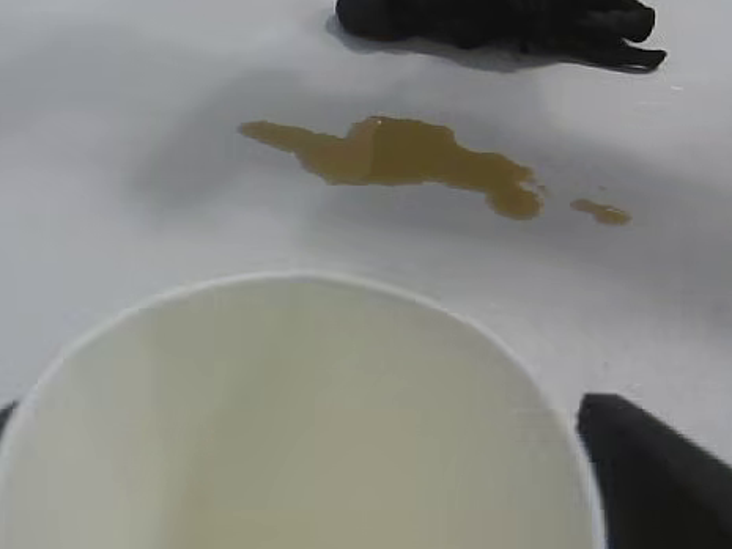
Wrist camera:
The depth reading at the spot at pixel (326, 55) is 366 millimetres.
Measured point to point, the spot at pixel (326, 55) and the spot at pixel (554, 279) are 164 millimetres apart.
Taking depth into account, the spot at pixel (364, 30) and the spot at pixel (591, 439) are 283 millimetres apart.
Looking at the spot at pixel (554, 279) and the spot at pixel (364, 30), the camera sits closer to the spot at pixel (554, 279).
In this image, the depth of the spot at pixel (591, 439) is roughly 118 millimetres.
